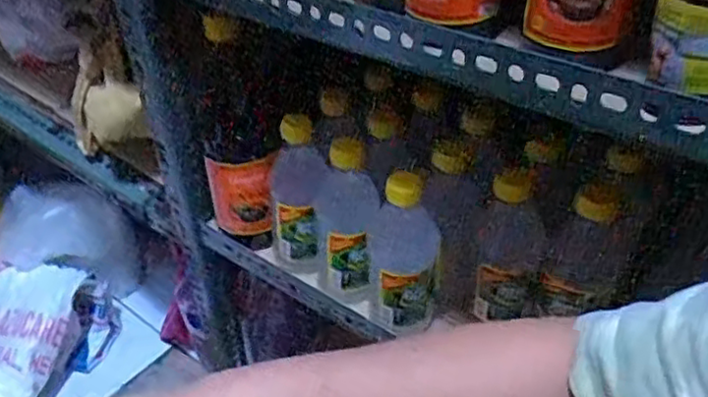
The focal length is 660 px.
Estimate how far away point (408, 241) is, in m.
0.577
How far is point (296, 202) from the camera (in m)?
0.645
